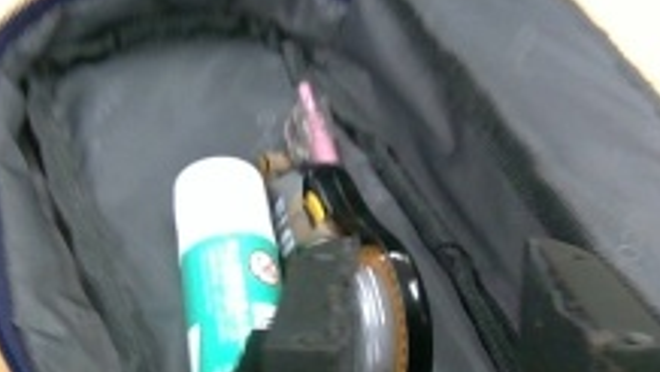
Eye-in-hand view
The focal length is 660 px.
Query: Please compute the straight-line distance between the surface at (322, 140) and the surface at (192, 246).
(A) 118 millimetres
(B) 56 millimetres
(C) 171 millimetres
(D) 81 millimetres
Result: (B) 56 millimetres
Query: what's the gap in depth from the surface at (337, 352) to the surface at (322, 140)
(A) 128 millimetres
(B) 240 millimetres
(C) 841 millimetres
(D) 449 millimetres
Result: (A) 128 millimetres
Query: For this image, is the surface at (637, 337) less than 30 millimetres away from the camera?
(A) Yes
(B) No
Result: (B) No
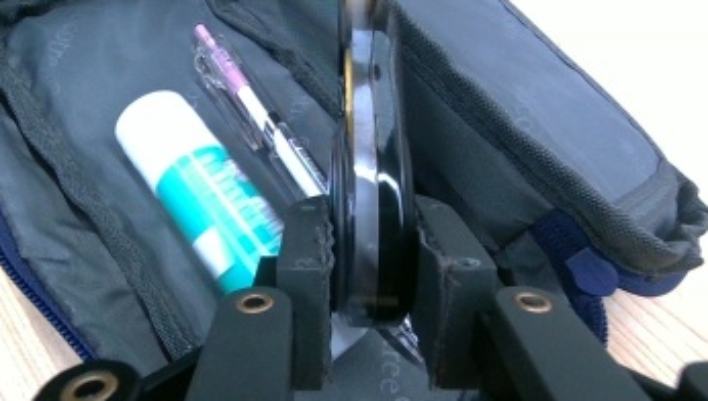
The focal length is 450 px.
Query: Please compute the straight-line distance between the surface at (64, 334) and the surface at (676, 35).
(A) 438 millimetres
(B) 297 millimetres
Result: (B) 297 millimetres
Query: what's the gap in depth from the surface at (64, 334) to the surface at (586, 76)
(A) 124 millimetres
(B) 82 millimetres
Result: (B) 82 millimetres
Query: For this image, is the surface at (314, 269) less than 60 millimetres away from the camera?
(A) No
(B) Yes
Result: (A) No
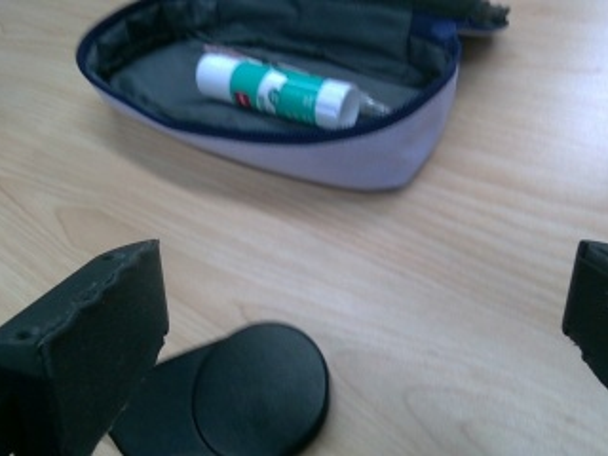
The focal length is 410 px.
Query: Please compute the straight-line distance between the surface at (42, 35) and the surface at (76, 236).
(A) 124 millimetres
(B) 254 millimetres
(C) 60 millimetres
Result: (B) 254 millimetres
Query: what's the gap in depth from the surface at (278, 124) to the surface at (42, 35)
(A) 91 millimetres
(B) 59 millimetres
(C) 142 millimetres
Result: (C) 142 millimetres
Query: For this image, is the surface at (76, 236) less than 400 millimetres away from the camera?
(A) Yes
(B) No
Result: (A) Yes
